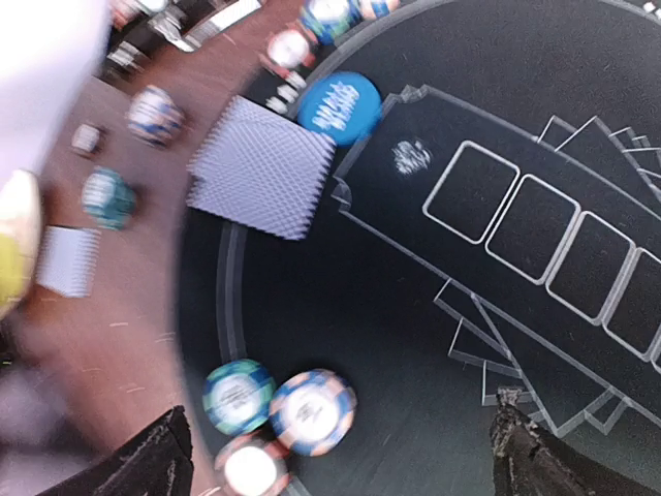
| point x=470, y=239 vs point x=125, y=246 nearer camera | point x=470, y=239 |
| point x=54, y=257 z-depth | 29 cm |
| lens-to-point x=207, y=280 distance | 21 cm |
